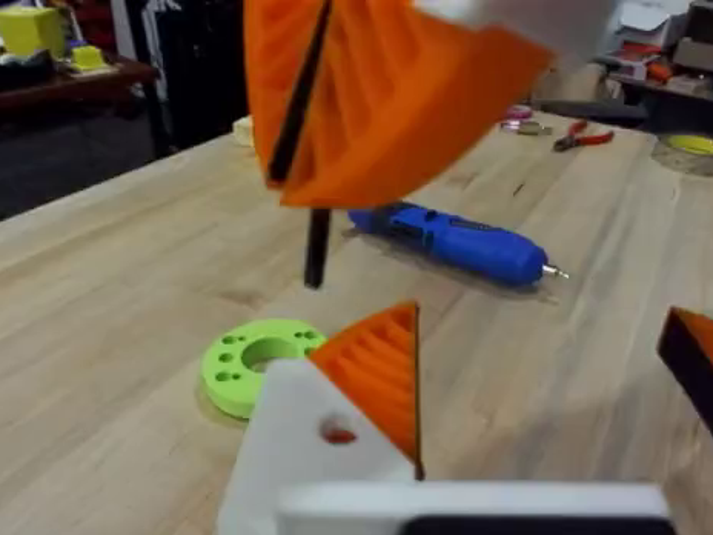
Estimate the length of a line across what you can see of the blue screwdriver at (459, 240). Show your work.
True span ≈ 4.3 cm
Edges: (451, 263), (467, 220)
Span in the image = √((467 - 451)² + (263 - 220)²) = 46 px
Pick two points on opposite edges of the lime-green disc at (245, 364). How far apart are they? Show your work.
True span ≈ 8.4 cm
Edges: (210, 400), (290, 320)
Span in the image = √((290 - 210)² + (400 - 320)²) = 113 px
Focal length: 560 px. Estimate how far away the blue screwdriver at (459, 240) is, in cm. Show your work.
Depth = focal length · true span / span in the image = 560 · 4.3 / 46 = 52.3 cm
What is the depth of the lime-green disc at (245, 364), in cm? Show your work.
Depth = focal length · true span / span in the image = 560 · 8.4 / 113 = 41.6 cm
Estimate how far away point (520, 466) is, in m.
0.348
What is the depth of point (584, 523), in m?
0.103
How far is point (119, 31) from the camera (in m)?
3.196
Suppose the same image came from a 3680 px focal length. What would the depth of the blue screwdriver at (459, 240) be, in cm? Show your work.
Depth = focal length · true span / span in the image = 3680 · 4.3 / 46 = 344.0 cm
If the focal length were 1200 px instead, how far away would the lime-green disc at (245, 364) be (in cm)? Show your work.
Depth = focal length · true span / span in the image = 1200 · 8.4 / 113 = 89.2 cm
